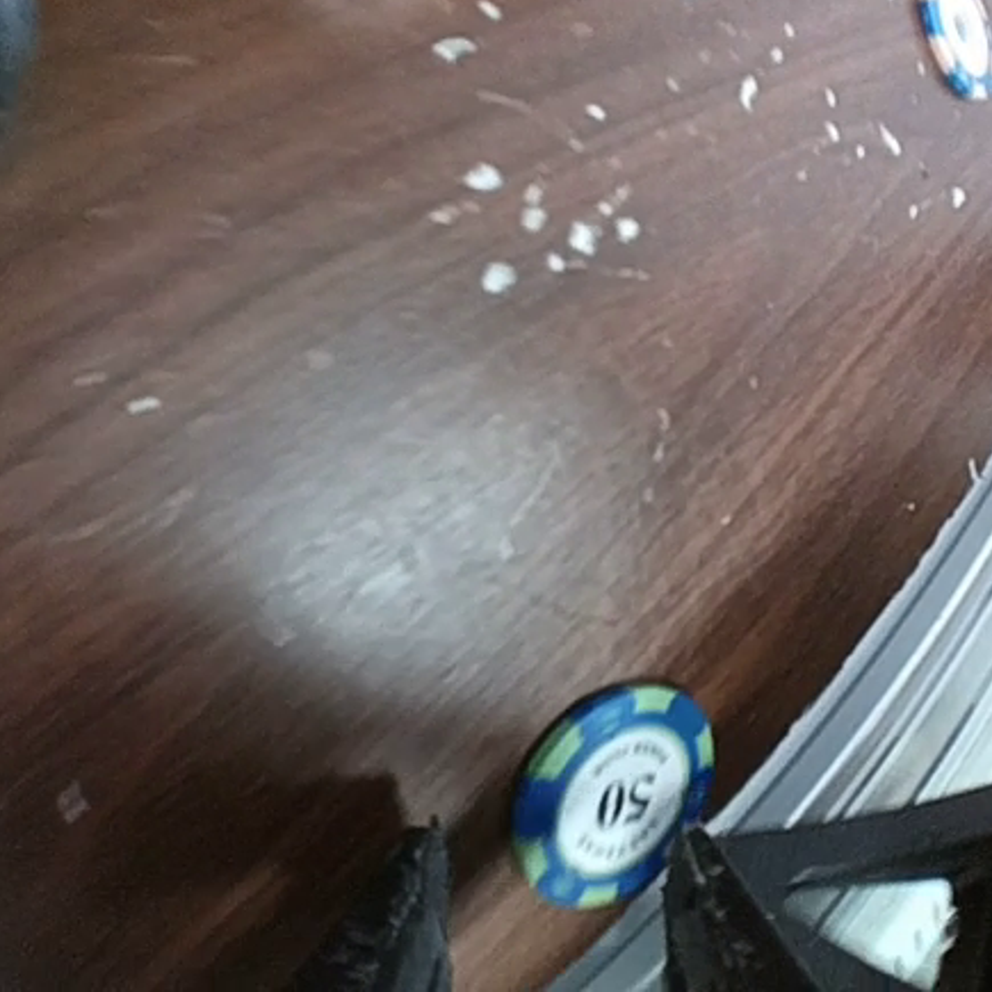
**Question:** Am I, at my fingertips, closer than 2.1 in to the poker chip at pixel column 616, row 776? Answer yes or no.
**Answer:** Yes.

